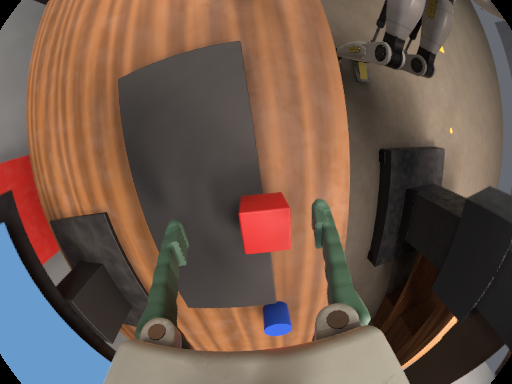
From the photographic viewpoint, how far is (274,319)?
271 millimetres

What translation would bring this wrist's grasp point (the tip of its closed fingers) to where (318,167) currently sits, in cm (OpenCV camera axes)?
(9.2, -6.4, 6.0)

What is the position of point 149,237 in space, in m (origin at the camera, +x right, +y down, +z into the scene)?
(-0.176, 0.075, 0.260)

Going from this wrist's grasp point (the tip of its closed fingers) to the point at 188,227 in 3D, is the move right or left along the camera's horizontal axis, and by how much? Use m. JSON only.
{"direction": "left", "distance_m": 0.082}

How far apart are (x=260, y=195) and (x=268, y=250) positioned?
64mm

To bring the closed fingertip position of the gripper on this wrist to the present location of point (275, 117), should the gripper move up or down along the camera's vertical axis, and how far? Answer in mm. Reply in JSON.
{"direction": "up", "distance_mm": 124}

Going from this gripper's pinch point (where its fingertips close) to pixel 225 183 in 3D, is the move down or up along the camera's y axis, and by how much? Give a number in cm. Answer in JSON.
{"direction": "up", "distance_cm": 4.2}

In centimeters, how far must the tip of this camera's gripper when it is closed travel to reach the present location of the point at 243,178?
6.1

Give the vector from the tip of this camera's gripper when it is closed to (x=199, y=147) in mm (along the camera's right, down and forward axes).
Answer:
(-56, -83, 25)

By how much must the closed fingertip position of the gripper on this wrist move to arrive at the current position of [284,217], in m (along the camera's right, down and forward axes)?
(0.036, -0.007, 0.000)

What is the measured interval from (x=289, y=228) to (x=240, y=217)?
50 millimetres

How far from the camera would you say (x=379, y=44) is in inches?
14.82

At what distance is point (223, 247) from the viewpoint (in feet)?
0.790

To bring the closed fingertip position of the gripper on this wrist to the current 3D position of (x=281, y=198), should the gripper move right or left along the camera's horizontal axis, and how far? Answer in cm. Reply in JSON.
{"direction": "right", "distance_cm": 3.6}

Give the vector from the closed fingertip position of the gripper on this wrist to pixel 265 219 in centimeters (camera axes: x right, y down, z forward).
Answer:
(1.8, -0.5, 0.0)

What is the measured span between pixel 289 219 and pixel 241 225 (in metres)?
0.047

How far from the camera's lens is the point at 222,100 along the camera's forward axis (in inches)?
7.21

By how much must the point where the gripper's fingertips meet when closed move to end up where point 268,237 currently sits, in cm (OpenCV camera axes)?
(2.1, 1.4, 0.7)

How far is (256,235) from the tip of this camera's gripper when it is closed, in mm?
16

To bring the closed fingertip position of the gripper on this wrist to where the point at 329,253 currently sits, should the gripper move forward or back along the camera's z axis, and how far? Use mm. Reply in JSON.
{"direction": "back", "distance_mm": 74}
